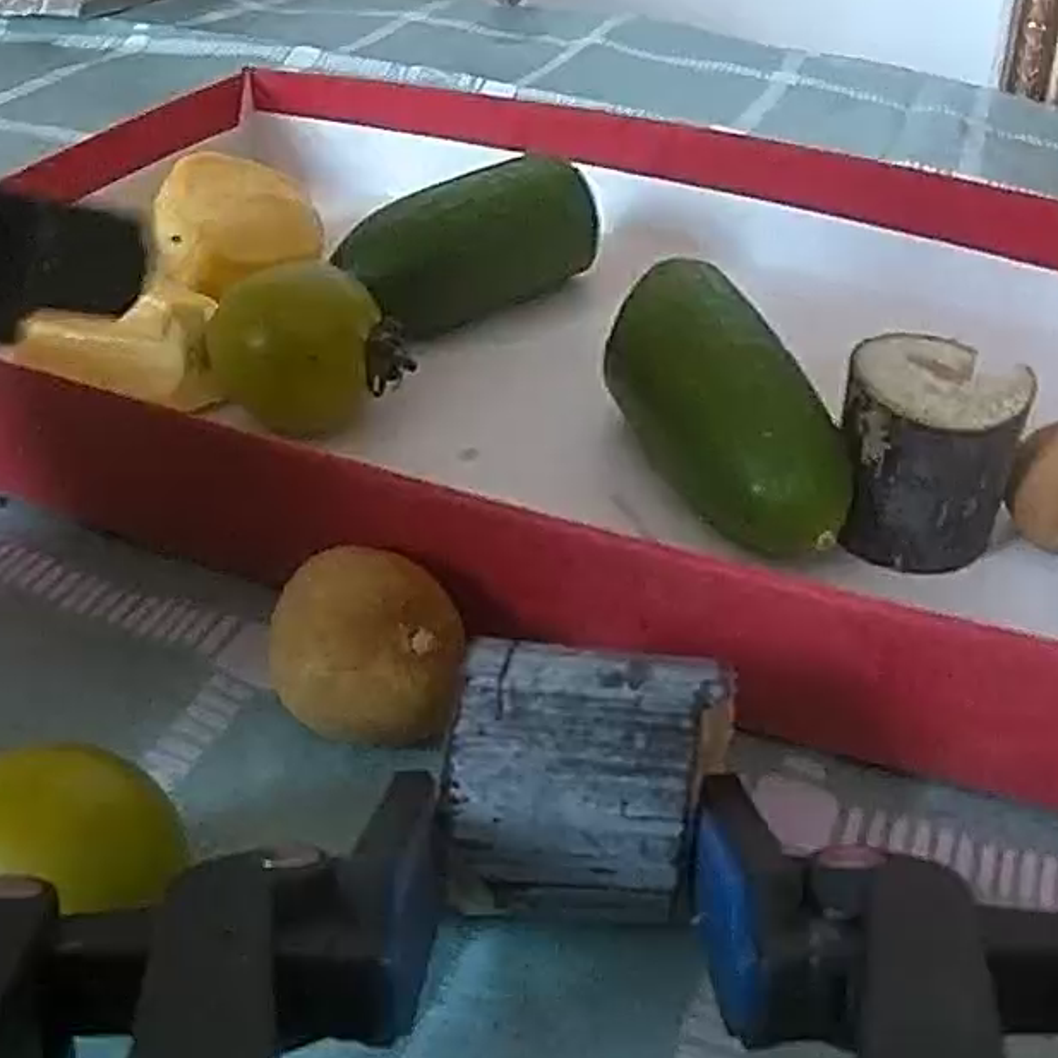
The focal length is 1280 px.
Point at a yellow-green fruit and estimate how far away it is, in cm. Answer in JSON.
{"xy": [48, 829], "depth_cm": 13.7}
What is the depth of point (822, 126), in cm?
49.1
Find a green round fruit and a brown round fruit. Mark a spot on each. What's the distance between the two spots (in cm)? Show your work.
Green round fruit: pixel (297, 345), depth ≈ 24.3 cm
Brown round fruit: pixel (366, 667), depth ≈ 18.0 cm
Gap across the image ≈ 5.8 cm
Depth gap = 24.3 - 18.0 = 6.3 cm
Total distance = sqrt(gap across the image^2 + depth gap^2) = sqrt(5.8^2 + 6.3^2) = 8.6 cm
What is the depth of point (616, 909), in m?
0.140
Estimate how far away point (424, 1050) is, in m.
0.148
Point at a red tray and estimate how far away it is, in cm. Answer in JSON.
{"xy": [947, 691], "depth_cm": 17.6}
